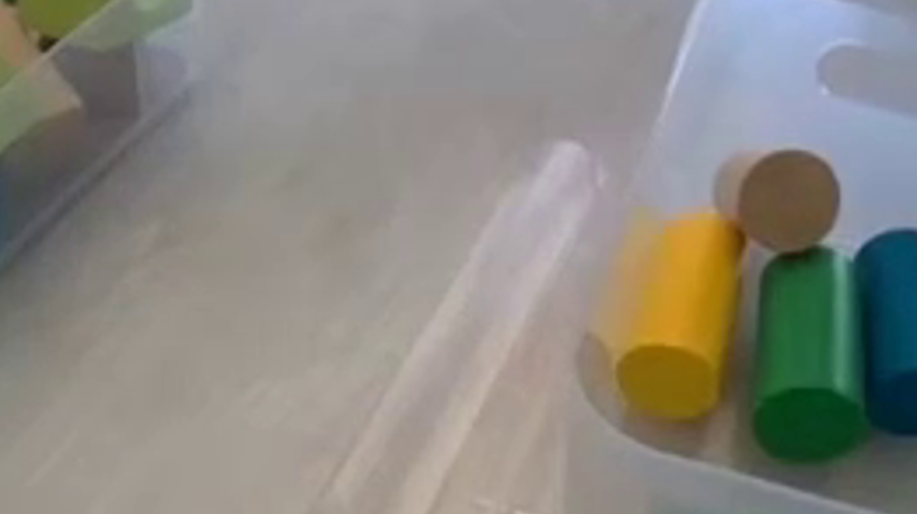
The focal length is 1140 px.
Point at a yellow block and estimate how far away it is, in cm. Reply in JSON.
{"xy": [691, 277], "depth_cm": 32.6}
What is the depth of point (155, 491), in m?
0.298
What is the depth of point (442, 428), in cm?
32.2
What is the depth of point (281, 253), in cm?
36.1
